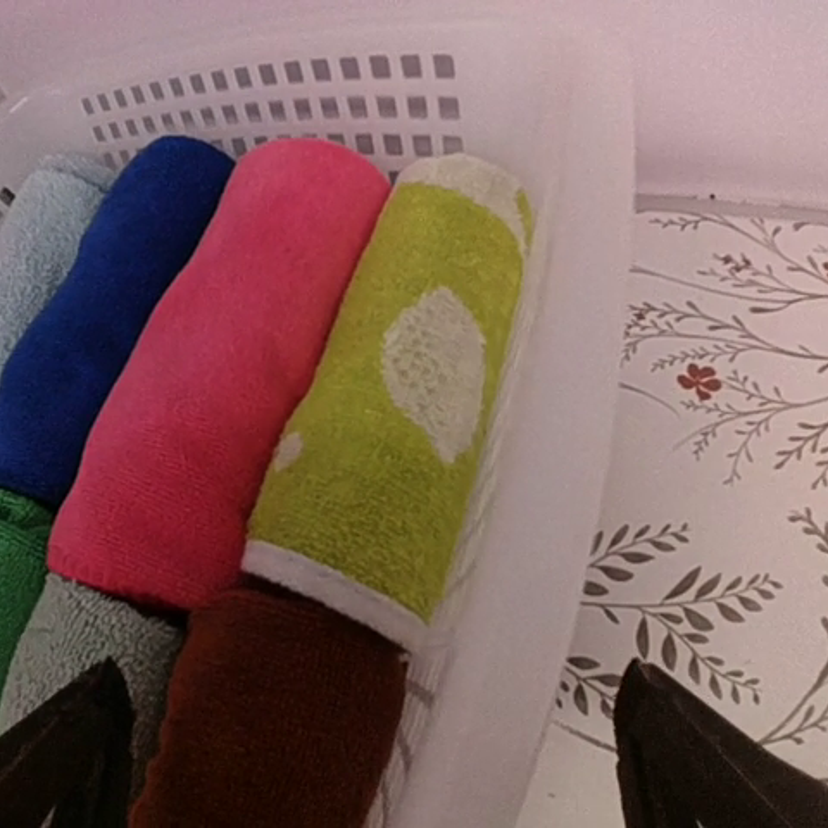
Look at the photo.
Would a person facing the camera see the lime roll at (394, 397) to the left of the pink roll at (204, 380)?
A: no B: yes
B
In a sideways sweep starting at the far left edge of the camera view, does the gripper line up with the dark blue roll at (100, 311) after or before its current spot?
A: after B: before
B
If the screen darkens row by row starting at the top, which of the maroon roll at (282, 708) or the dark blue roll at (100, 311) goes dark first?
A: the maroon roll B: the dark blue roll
B
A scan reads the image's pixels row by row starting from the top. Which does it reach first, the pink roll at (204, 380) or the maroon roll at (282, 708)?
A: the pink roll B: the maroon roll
A
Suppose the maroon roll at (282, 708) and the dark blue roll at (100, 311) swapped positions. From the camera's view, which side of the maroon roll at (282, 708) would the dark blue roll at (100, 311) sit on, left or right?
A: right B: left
A
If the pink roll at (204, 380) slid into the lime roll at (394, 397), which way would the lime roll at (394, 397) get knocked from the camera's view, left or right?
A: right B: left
A
